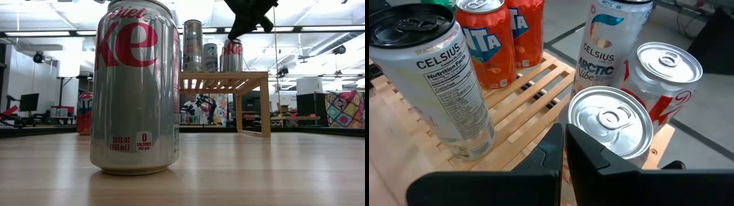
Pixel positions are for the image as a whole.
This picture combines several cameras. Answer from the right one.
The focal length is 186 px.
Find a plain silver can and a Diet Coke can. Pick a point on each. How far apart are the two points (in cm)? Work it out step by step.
Plain silver can: at (611, 123), depth ≈ 11.3 cm
Diet Coke can: at (660, 80), depth ≈ 14.7 cm
Difference in the image plane ≈ 5.9 cm
Depth difference = 14.7 − 11.3 = 3.4 cm
Total distance = √(difference in the image plane² + depth difference²) = √(5.9² + 3.4²) = 6.8 cm
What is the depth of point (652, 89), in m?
0.150
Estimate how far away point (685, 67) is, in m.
0.156
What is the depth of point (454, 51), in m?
0.123
